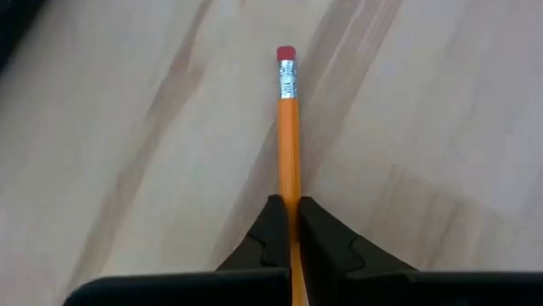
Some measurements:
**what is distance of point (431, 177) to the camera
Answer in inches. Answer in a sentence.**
The z-distance from the camera to point (431, 177) is 4.1 in.

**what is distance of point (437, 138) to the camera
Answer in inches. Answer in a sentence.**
The z-distance from the camera to point (437, 138) is 4.1 in.

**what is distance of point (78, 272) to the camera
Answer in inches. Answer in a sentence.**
The z-distance from the camera to point (78, 272) is 4.3 in.

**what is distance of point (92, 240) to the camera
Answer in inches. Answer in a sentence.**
The z-distance from the camera to point (92, 240) is 4.3 in.

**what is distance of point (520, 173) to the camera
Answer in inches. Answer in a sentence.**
The z-distance from the camera to point (520, 173) is 4.0 in.

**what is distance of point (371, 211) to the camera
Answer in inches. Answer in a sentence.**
The z-distance from the camera to point (371, 211) is 4.1 in.

